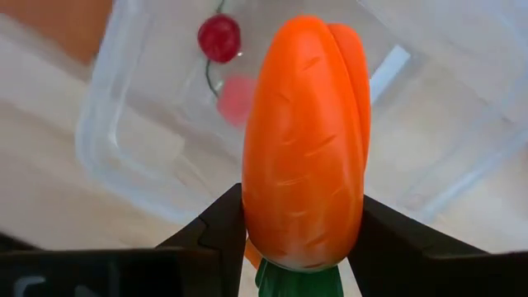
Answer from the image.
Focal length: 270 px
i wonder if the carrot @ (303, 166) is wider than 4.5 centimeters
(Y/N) N
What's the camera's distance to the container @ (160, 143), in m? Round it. About 0.20 meters
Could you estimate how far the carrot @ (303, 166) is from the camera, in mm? About 65 millimeters
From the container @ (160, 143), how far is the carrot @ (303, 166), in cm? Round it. About 16 centimeters
